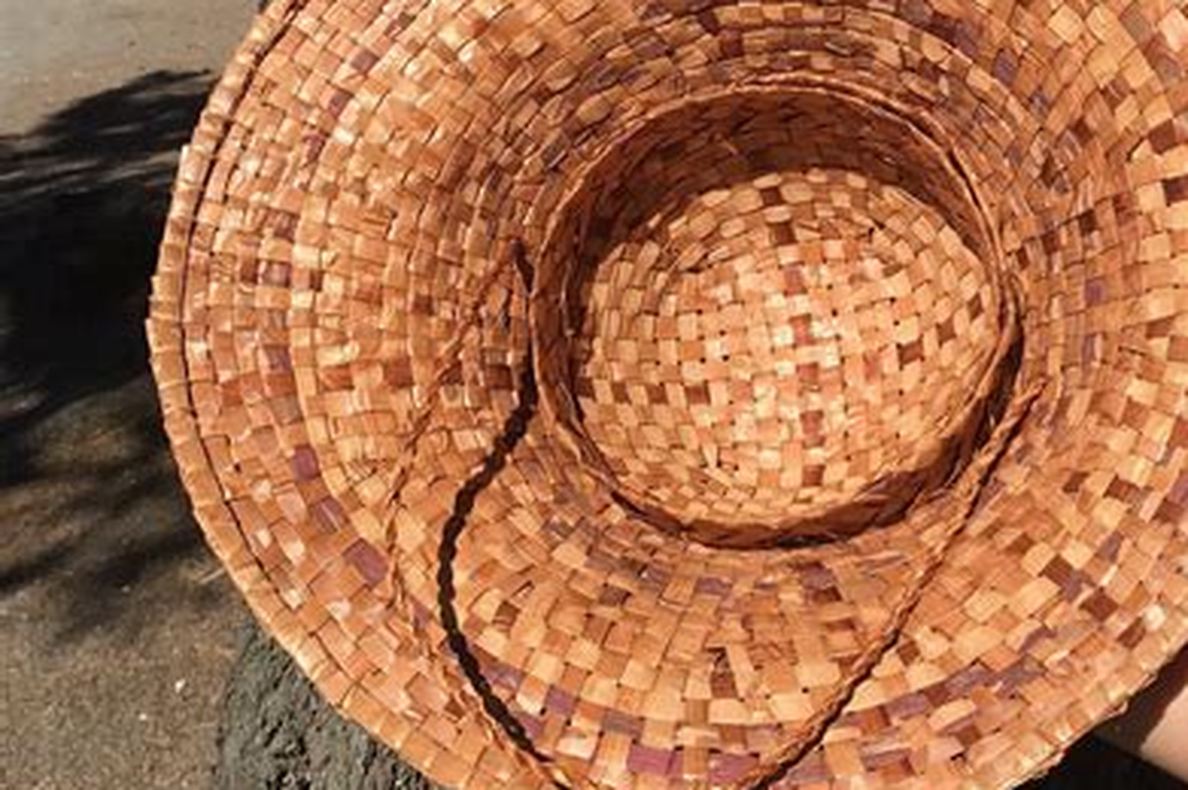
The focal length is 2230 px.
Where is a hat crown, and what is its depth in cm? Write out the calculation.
Pixel: (770, 317)
Edges: (679, 530), (855, 98)
Apparent span = √((855 - 679)² + (530 - 98)²) = 466 px
True span ≈ 18.8 cm
Distance from the camera = focal length · true span / apparent span = 2230 · 18.8 / 466 = 90.0 cm
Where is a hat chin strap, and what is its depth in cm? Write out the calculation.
Pixel: (855, 666)
Edges: (417, 636), (988, 478)
Apparent span = √((988 - 417)² + (636 - 478)²) = 592 px
True span ≈ 18.5 cm
Distance from the camera = focal length · true span / apparent span = 2230 · 18.5 / 592 = 69.7 cm
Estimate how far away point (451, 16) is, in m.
0.765
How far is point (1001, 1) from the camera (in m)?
0.743
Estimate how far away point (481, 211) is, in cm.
80.5
